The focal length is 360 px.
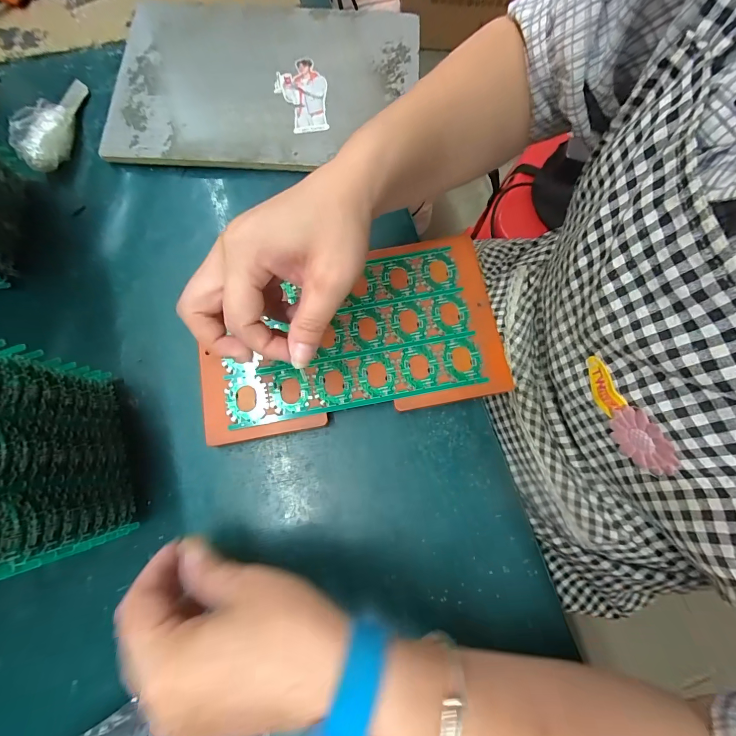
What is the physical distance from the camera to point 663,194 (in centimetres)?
16.4

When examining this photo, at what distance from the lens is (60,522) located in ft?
0.652

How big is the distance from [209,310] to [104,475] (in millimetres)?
140

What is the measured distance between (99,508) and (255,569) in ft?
0.389

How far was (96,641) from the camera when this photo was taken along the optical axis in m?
0.246

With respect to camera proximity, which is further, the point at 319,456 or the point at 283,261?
the point at 319,456

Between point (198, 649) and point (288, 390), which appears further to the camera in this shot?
point (288, 390)

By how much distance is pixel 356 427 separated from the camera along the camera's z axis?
285mm

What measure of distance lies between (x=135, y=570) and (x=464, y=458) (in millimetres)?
256

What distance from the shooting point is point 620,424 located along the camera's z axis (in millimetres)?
207

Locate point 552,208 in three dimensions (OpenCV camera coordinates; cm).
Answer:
(33.2, -28.7, 64.3)

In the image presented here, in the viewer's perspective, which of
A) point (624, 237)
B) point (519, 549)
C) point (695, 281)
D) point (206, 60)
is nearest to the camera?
point (695, 281)

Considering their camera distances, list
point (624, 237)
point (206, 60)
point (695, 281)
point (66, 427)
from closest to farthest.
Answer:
point (695, 281)
point (624, 237)
point (66, 427)
point (206, 60)

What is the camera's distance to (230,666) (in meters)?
0.151

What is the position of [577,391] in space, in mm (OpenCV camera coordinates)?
(138, 15, 235)

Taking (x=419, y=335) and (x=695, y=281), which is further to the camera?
(x=419, y=335)

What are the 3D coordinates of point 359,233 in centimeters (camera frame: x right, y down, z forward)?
(-0.5, -7.3, 19.3)

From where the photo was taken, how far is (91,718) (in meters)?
0.228

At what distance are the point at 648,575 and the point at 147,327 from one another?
46.4cm

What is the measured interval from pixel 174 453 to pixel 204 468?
2.7 cm

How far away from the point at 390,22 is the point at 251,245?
368mm

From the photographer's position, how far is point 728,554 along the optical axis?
0.160 m

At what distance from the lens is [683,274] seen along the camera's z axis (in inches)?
6.21
